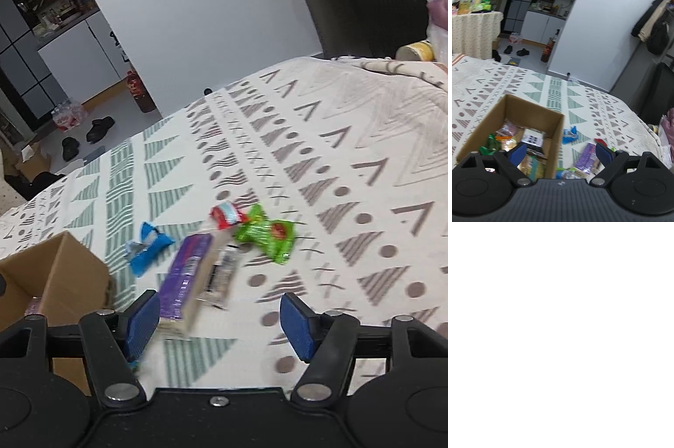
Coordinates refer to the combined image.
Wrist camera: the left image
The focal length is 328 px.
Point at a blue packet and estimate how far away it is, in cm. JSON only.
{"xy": [148, 248], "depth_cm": 38.0}
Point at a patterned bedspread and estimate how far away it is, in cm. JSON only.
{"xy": [377, 158], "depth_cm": 34.3}
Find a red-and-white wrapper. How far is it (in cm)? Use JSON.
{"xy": [228, 213], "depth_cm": 34.4}
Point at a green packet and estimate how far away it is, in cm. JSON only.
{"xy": [269, 237], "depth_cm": 32.0}
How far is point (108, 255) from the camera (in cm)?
44.4
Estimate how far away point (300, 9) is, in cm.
134.4
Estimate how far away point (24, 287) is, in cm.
39.5
